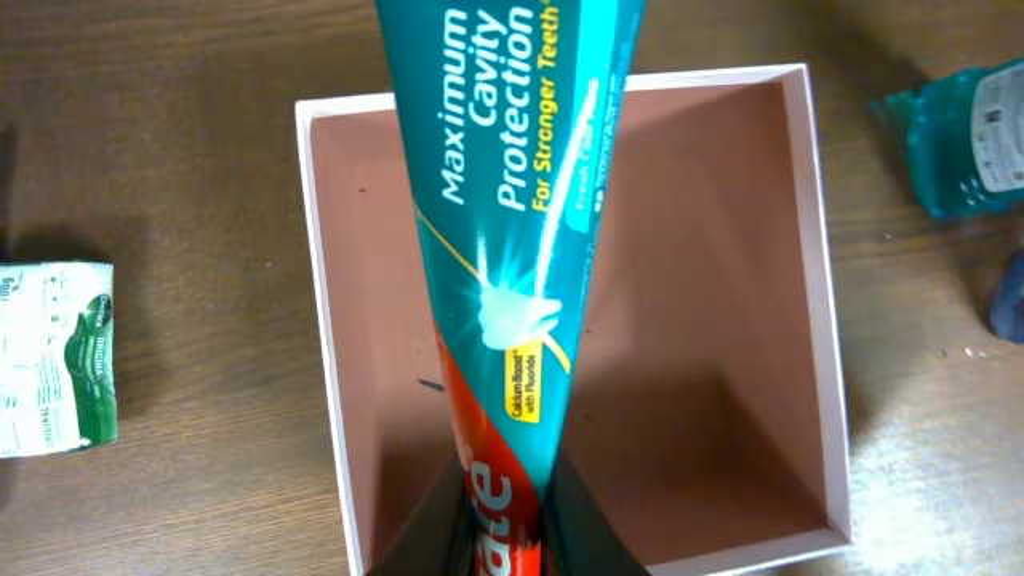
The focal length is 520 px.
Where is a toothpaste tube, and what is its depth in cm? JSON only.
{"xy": [509, 66], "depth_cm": 5.4}
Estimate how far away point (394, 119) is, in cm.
20.4
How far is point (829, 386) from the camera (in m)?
0.205
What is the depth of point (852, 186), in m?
0.301
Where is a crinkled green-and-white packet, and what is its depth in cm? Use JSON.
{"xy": [58, 405], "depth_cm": 22.5}
